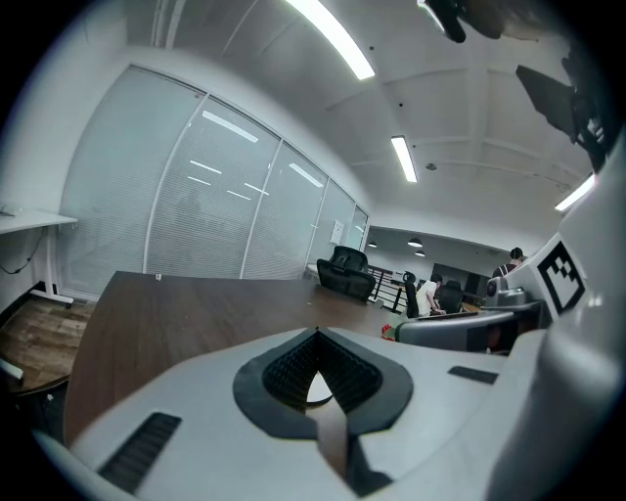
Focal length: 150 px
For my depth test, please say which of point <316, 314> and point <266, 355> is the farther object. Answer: Point <316, 314>
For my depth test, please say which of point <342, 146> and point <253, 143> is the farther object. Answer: Point <342, 146>
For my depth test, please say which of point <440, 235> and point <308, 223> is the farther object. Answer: Point <440, 235>
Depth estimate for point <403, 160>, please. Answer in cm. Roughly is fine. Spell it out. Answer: Two hundred one centimetres
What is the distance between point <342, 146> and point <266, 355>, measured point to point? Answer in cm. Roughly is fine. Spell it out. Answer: Three hundred forty-five centimetres
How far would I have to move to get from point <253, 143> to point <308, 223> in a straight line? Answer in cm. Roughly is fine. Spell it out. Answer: One hundred thirty-nine centimetres
